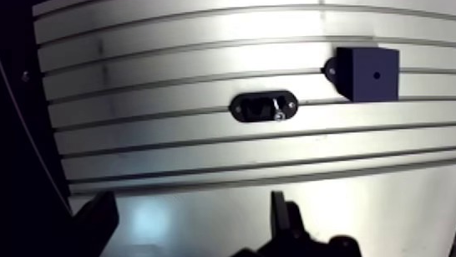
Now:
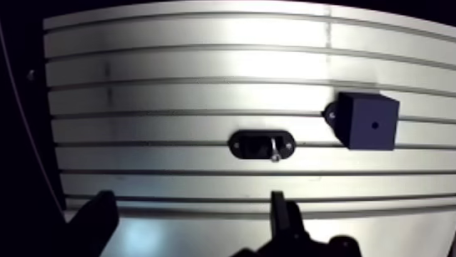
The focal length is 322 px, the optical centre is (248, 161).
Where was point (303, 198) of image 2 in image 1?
[311, 159]
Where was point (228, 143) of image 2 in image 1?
[229, 108]
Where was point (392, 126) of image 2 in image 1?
[394, 76]
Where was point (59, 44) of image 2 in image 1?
[50, 29]
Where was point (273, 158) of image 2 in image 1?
[276, 117]
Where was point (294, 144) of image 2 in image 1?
[296, 103]
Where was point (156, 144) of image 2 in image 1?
[156, 117]
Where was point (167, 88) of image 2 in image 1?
[163, 58]
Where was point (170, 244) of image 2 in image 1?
[179, 220]
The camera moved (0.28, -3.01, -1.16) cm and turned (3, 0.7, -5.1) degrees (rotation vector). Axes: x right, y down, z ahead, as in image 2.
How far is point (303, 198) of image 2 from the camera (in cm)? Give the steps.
In image 1: (311, 159)
Lens distortion: small
Without the rotation = (311, 159) rotated by (-3, -0.7, 5.1) degrees = (306, 181)
Shift in y = 181 - 198 = -17 px
Pixels from centre = 181 - 161 = 20 px
Depth = (focal length * move down - pixels from centre * move ahead) / shift = (322 * (-3.01) - 20 * (-1.16)) / (-17) = (-969.22 - (-23.2)) / (-17) = -946.02 / (-17) = 55.6 cm
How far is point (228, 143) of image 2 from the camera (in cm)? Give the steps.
In image 1: (229, 108)
Lens distortion: small
Without the rotation = (229, 108) rotated by (-3, -0.7, 5.1) degrees = (229, 123)
Shift in y = 123 - 143 = -20 px
Pixels from centre = 123 - 161 = -38 px
Depth = (focal length * move down - pixels from centre * move ahead) / shift = (322 * (-3.01) - (-38) * (-1.16)) / (-20) = (-969.22 - 44.08) / (-20) = -1013.3 / (-20) = 50.7 cm
